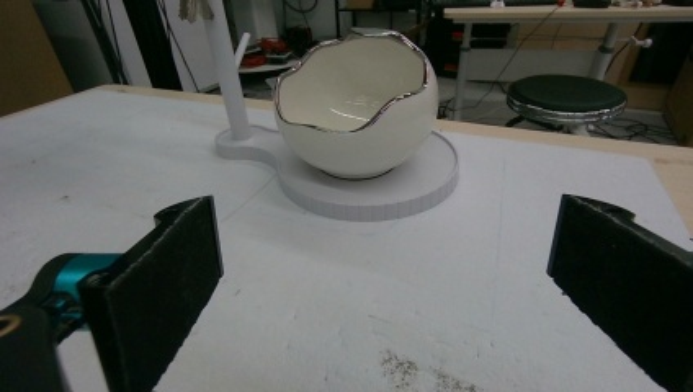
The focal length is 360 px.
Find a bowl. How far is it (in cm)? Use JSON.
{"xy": [355, 106], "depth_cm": 32.5}
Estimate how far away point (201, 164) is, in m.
0.368
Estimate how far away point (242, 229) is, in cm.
27.5
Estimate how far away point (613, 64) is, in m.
1.984
